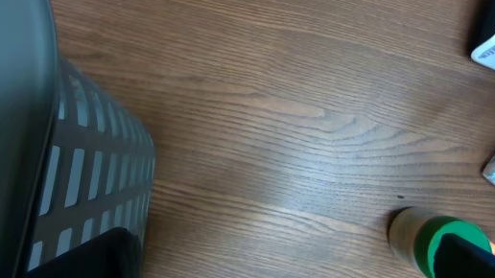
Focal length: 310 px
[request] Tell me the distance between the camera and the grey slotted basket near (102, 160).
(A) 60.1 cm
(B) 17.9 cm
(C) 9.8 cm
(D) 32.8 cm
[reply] B
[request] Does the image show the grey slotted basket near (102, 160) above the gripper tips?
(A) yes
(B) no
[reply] A
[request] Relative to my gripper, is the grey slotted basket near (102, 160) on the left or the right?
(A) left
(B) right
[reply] A
